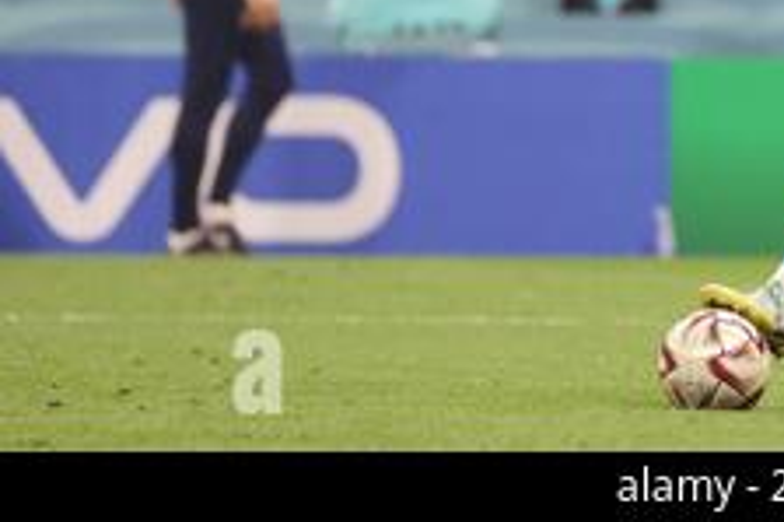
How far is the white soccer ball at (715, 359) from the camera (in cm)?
898.4
